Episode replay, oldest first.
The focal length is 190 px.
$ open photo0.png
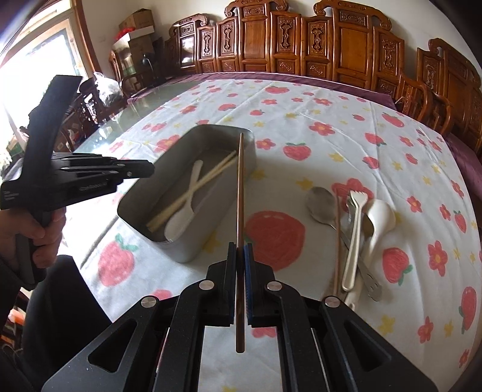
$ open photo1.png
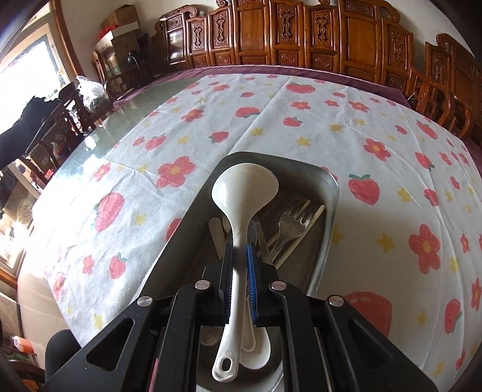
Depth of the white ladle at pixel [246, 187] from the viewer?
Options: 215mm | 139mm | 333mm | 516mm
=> 139mm
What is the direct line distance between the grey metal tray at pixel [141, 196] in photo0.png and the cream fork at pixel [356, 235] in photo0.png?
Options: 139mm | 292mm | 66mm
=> 292mm
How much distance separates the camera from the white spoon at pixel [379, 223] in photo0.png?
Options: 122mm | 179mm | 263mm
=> 179mm
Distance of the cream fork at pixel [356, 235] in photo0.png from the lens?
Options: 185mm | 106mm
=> 185mm
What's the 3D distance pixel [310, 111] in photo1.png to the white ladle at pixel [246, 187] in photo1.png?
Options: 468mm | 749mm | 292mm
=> 292mm
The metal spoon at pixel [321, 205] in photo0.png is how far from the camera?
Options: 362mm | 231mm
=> 231mm
